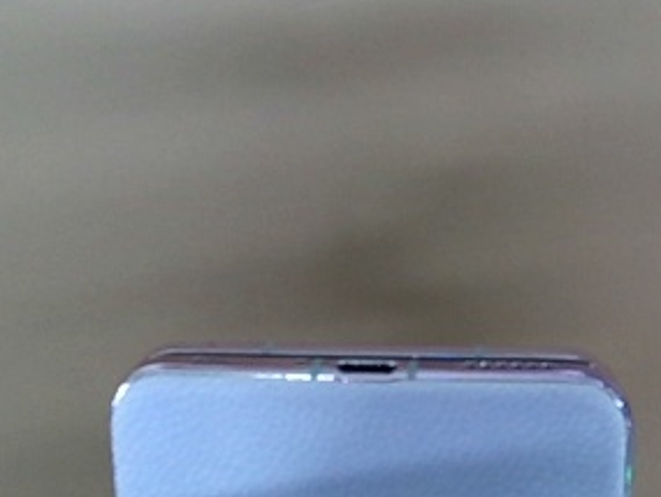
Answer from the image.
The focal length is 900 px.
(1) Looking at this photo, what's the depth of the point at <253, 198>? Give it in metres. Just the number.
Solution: 0.328
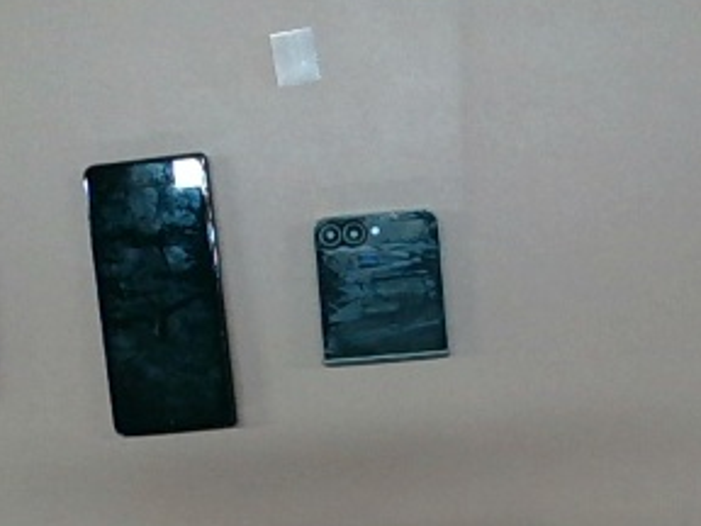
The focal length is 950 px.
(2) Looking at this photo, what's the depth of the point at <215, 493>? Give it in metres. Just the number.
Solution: 0.546
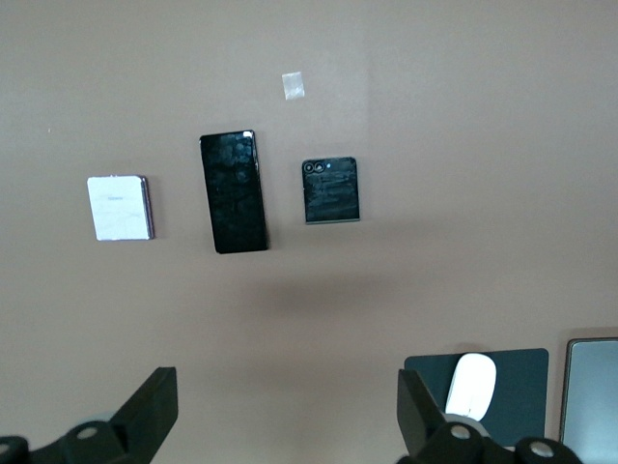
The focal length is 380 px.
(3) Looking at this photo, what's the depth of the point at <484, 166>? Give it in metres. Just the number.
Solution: 0.474
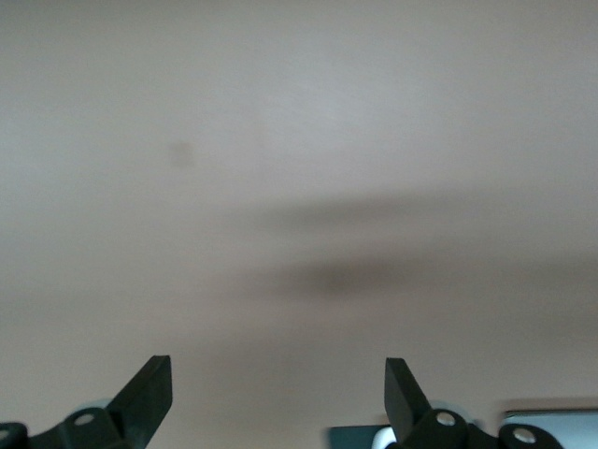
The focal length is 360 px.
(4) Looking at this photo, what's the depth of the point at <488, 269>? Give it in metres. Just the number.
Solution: 0.428
